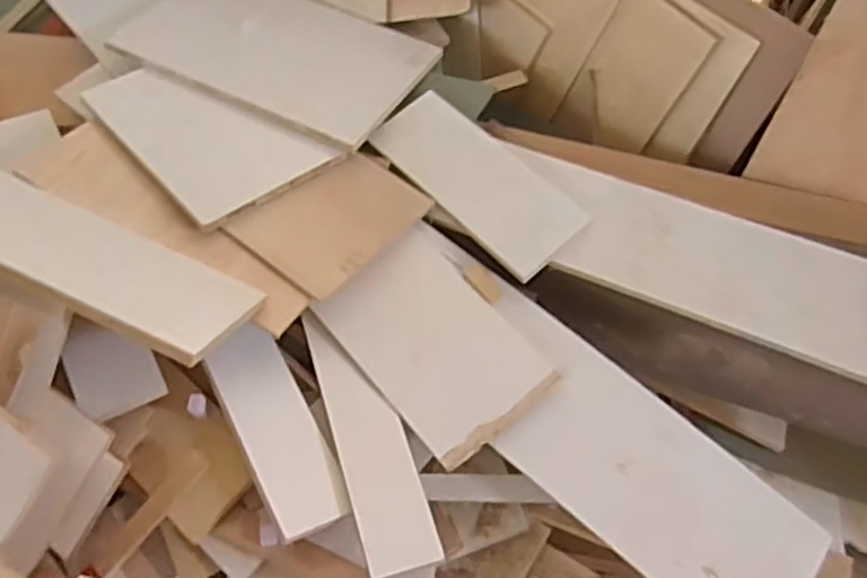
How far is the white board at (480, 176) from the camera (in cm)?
128.1
